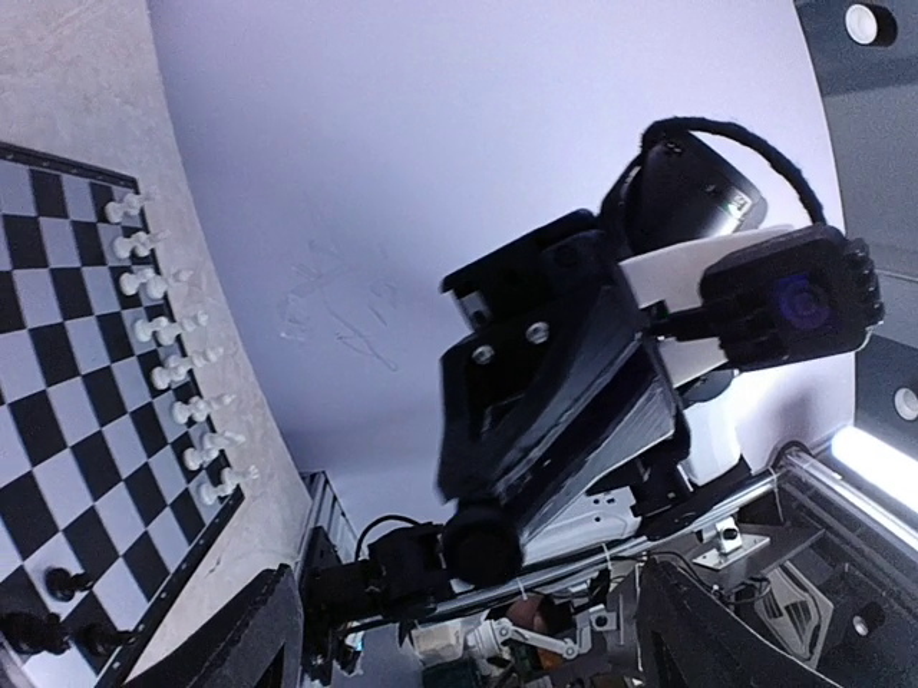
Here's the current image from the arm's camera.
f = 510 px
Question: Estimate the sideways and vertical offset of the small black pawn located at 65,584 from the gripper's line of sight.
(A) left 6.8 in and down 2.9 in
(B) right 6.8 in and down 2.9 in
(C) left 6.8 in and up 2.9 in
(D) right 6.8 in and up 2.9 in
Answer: A

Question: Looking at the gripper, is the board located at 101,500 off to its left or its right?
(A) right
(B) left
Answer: B

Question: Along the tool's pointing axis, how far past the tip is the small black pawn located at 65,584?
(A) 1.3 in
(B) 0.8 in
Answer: A

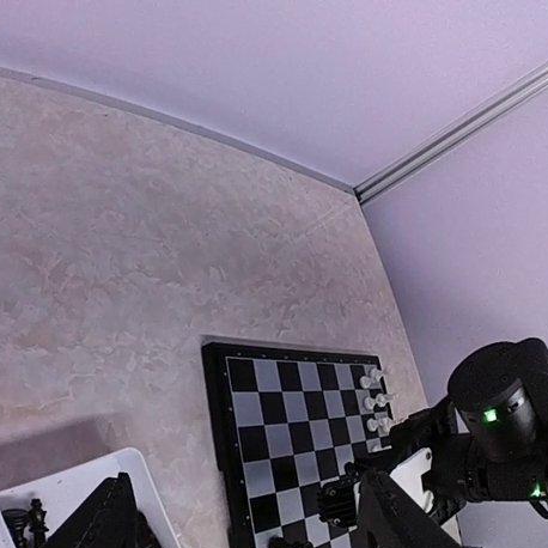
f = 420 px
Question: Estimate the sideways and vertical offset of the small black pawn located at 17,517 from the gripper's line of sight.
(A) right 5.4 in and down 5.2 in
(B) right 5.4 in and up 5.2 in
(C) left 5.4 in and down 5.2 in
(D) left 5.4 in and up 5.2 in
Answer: C

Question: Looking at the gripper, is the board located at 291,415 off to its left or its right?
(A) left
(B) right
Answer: B

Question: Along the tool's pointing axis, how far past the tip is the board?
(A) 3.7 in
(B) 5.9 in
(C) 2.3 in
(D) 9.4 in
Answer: D

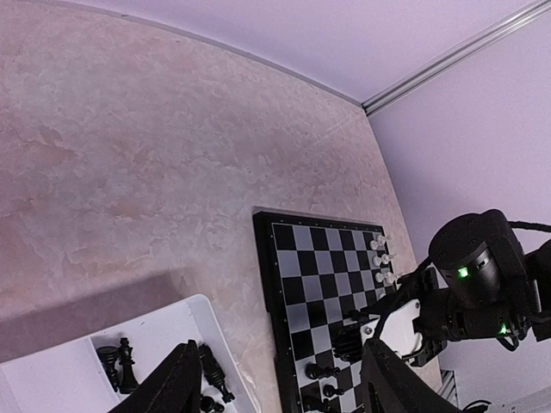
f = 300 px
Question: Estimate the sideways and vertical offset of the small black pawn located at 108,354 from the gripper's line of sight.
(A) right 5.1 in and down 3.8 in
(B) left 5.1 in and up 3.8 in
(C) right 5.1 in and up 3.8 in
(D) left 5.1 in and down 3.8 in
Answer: D

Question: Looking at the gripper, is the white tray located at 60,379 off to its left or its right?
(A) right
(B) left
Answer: B

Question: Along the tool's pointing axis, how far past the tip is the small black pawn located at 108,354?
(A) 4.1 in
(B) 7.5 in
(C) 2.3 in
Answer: C

